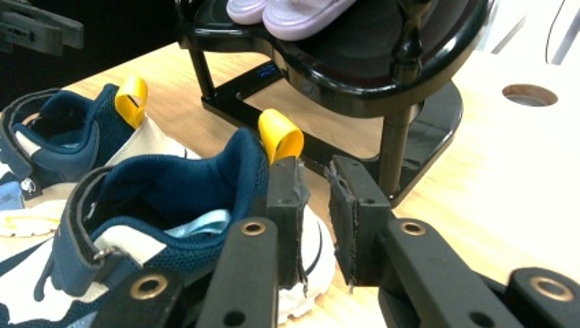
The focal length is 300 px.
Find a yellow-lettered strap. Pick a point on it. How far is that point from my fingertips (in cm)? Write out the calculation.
Where the fingertips would meet: pixel (312, 181), depth ≈ 11.2 cm
Yellow-lettered strap: pixel (132, 93), depth ≈ 19.2 cm
Forward = object depth - fingertip depth = 19.2 - 11.2 = 8.0 cm
Right of the fingertips ≈ -11.1 cm
Down from the fingertips ≈ -5.2 cm
Straight-line distance = √(forward² + right² + down²) = √(8.0² + (-11.1)² + (-5.2)²) = 14.6 cm
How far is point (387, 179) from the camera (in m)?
0.214
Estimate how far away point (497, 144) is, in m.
0.268
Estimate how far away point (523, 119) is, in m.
0.289
